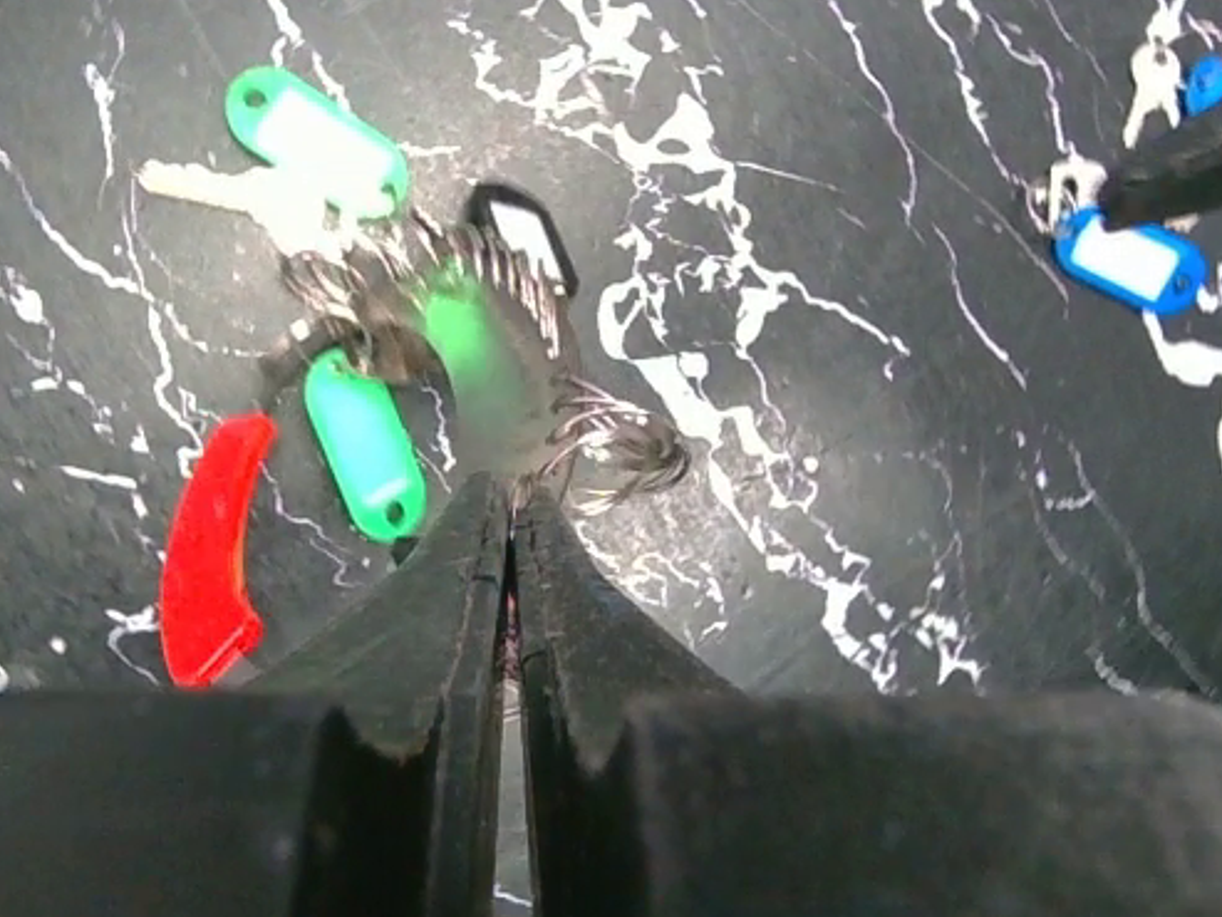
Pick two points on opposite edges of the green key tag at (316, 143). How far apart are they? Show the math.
Physical size ≈ 5.1 cm
Edge pixels: (230, 84), (402, 202)
Size in pixels = √((402 − 230)² + (202 − 84)²) = 209 px
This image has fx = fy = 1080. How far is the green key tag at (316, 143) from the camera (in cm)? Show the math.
Distance = focal length × physical size ÷ size in pixels = 1080 × 5.1 ÷ 209 = 26.4 cm
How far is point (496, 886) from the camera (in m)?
0.100
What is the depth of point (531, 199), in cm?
28.3
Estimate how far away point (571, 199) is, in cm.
28.5
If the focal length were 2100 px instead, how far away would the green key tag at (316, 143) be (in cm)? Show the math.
Distance = focal length × physical size ÷ size in pixels = 2100 × 5.1 ÷ 209 = 51.2 cm
